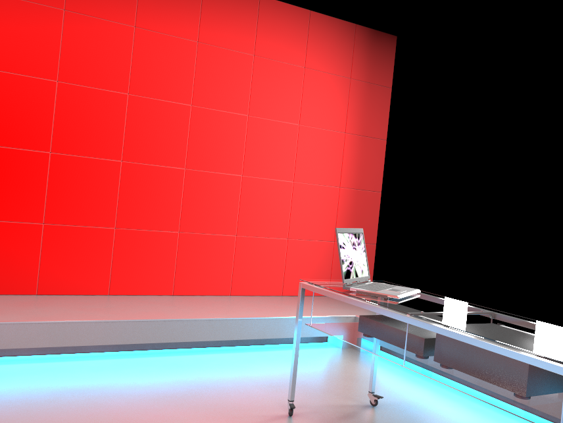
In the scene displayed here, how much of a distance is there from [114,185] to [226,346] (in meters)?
1.44

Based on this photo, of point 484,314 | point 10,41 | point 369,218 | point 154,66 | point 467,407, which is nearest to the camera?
point 484,314

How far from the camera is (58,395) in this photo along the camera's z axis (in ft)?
9.59

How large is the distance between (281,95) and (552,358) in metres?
3.61

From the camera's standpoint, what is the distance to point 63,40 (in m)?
4.06

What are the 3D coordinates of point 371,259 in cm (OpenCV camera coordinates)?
(86, 45, 558)

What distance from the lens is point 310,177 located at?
5169mm

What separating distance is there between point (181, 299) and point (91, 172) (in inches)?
45.8

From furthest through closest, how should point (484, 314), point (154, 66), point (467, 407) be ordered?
point (154, 66) → point (467, 407) → point (484, 314)

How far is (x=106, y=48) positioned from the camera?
4213mm

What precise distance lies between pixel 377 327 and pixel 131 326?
5.53ft

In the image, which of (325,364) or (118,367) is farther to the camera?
(325,364)

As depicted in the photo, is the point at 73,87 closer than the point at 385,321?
No

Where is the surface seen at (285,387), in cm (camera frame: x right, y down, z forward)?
(2, 102, 340)

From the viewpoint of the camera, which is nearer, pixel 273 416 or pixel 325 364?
pixel 273 416

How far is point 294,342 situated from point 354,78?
3.09 metres

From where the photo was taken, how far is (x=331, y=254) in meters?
5.34

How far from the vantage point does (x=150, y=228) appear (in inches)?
176

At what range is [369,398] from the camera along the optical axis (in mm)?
3235

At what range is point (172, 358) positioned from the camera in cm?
377

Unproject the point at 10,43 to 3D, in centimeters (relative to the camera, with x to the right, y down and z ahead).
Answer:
(-182, -112, 390)

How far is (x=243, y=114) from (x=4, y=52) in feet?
5.91

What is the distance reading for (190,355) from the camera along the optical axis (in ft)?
12.7
